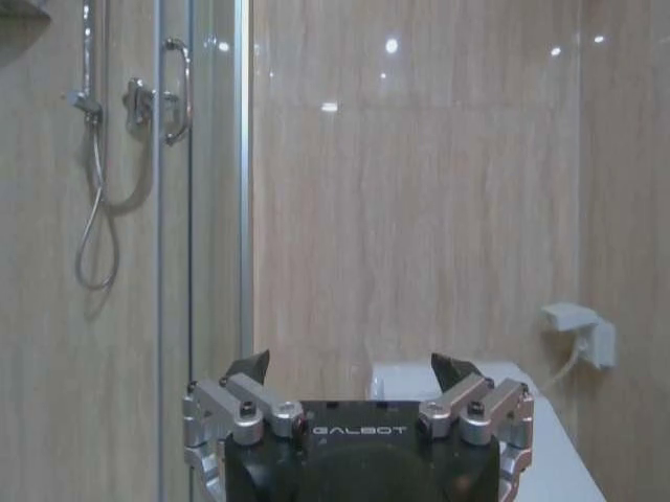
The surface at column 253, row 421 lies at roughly 12.3 centimeters from the camera.
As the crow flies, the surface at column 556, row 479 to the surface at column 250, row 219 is 88.7 centimeters.
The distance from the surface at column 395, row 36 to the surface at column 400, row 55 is 5.0 centimeters.
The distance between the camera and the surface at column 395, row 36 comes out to 106.0 centimeters.
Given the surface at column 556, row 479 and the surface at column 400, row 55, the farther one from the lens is the surface at column 400, row 55.
